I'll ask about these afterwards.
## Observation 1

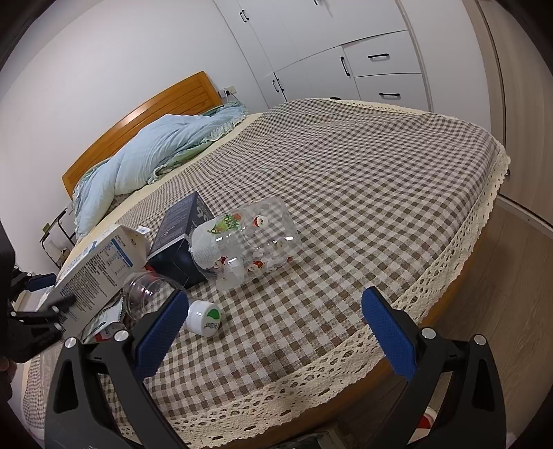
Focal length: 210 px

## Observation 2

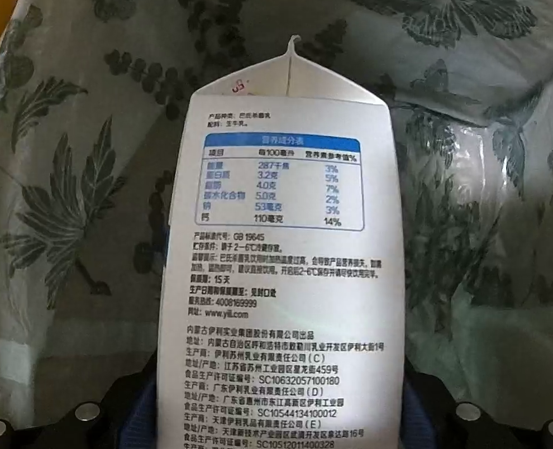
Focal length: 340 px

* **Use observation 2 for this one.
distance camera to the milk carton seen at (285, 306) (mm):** 88
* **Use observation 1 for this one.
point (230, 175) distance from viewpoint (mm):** 470
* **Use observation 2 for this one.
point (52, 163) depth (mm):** 99
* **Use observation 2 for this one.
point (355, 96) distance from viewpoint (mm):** 110
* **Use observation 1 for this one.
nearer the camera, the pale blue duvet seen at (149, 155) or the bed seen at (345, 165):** bed
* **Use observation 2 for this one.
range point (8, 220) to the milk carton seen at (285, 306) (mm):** 89
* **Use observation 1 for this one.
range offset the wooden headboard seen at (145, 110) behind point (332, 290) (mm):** 1297
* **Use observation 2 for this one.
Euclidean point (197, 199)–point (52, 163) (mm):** 55
